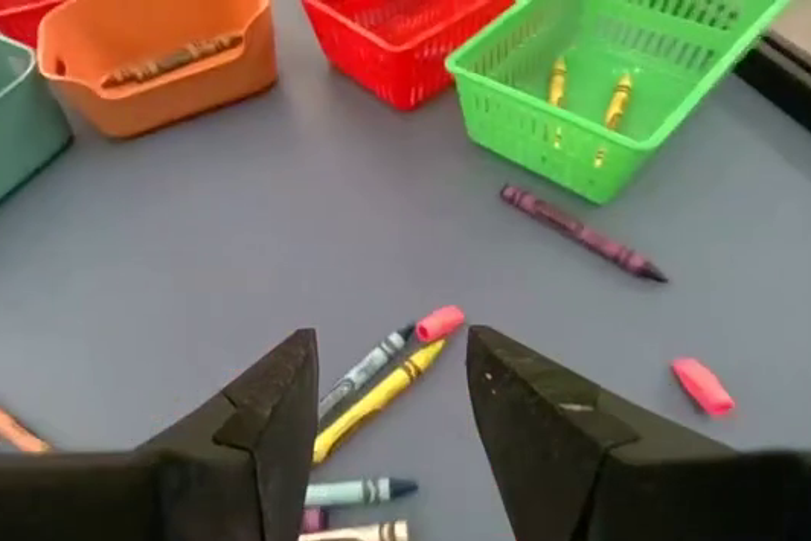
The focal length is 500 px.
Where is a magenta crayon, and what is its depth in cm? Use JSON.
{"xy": [624, 256], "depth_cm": 23.8}
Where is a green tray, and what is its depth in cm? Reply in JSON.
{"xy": [674, 43], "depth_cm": 30.0}
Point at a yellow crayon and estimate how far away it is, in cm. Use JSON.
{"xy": [421, 360], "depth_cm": 22.1}
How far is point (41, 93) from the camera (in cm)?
31.8
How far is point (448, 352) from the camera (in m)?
0.23
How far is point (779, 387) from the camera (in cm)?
20.1
